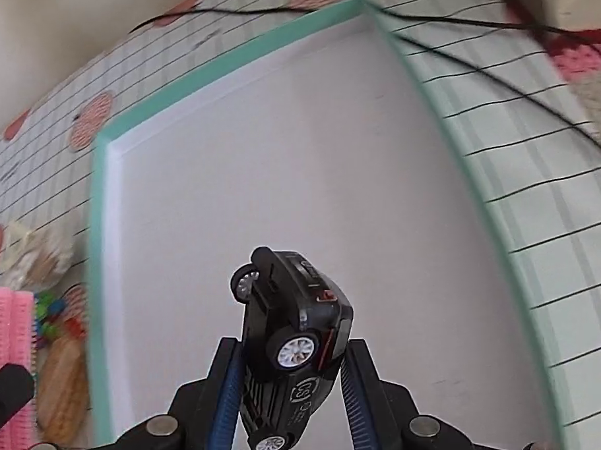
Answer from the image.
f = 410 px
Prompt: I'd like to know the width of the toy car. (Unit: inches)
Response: About 1.1 inches.

